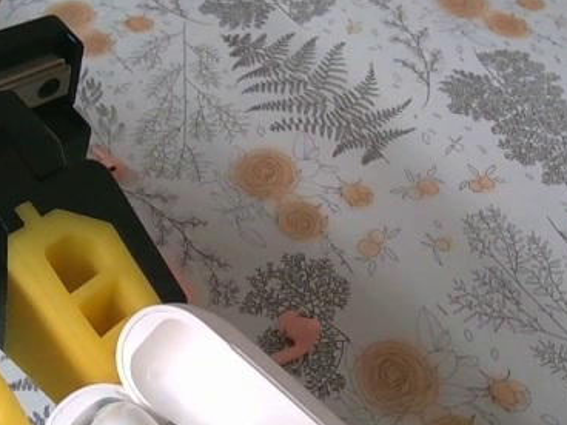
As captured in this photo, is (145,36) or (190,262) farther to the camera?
(145,36)

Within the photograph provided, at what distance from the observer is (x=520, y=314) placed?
1.061 ft

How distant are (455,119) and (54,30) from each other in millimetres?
323

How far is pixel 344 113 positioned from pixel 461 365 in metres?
0.186

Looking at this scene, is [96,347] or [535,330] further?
[535,330]

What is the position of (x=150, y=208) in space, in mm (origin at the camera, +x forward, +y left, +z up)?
(353, 79, 2)

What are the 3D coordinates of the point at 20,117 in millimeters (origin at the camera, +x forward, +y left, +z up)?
(118, 52, 19)

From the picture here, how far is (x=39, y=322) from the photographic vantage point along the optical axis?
0.377ft

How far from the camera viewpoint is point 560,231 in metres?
0.360

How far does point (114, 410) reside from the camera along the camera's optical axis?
0.324 feet

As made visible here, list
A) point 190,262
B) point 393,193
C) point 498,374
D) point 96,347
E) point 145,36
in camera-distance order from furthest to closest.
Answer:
point 145,36 > point 393,193 > point 190,262 > point 498,374 > point 96,347

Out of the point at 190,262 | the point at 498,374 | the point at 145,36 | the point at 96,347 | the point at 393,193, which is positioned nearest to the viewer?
the point at 96,347

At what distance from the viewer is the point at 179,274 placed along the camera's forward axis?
326 mm

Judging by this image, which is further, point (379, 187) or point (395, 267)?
point (379, 187)

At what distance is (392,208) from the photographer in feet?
1.192

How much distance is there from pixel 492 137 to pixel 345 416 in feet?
0.712

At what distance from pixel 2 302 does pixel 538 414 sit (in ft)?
0.848

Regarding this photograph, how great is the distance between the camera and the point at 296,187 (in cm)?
37.0

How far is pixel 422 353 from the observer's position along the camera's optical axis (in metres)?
0.306

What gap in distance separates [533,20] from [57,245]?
0.466 metres

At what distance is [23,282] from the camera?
112 millimetres

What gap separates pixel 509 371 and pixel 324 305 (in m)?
0.098

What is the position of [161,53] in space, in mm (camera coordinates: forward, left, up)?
(441, 89, 115)
